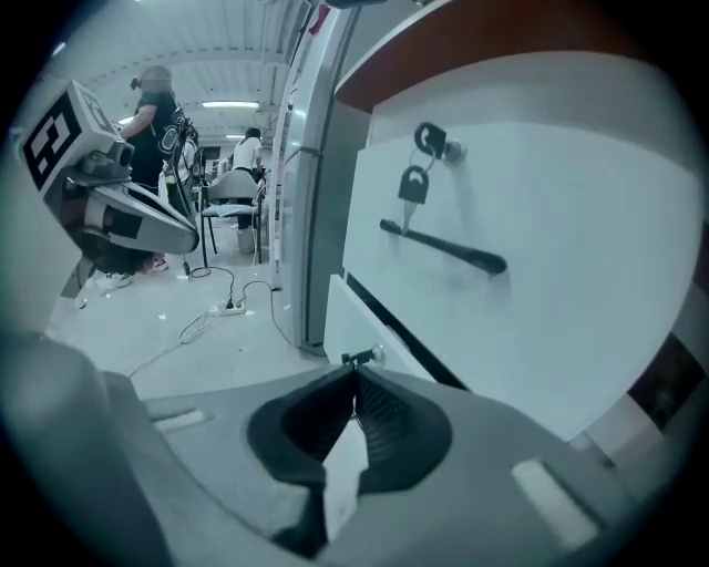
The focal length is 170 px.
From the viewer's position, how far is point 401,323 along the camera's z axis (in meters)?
0.16

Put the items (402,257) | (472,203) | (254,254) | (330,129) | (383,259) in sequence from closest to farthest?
(472,203) → (402,257) → (383,259) → (330,129) → (254,254)

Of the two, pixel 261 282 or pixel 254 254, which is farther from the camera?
pixel 254 254

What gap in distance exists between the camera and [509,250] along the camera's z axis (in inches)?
2.87

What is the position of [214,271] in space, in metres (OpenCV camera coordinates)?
(-1.103, -0.079, 1.089)

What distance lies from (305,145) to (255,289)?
0.93 m

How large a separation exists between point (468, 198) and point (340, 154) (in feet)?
1.34

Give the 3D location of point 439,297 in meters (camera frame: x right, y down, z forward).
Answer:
(0.062, 0.011, 0.116)

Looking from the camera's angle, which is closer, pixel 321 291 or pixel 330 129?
pixel 330 129

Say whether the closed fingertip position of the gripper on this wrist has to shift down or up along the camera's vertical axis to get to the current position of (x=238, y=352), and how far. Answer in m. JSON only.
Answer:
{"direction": "down", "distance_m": 0.232}

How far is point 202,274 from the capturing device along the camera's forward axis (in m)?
1.02

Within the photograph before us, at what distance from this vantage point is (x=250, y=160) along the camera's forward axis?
146.1 cm

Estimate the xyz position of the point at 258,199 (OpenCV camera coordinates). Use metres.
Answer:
(-0.841, -0.716, 1.261)

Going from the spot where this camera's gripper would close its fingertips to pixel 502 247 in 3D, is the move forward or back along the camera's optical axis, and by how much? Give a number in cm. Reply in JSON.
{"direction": "back", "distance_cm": 3.1}

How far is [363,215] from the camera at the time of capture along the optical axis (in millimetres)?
197

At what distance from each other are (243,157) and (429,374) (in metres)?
2.36

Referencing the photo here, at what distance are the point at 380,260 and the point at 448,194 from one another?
9.2cm

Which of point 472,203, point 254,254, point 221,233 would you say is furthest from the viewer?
point 221,233

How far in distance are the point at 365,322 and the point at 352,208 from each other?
154mm

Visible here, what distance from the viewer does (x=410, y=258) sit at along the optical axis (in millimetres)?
138

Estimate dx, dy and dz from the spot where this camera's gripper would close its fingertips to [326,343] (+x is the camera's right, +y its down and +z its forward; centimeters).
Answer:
(-5.4, 7.6, 22.9)

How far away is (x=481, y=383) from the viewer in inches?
3.42

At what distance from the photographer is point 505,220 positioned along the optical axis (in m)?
0.07

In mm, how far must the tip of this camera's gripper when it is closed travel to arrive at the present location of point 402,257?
98

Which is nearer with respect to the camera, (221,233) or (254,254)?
(254,254)

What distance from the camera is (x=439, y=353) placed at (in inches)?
4.63

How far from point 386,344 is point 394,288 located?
0.198ft
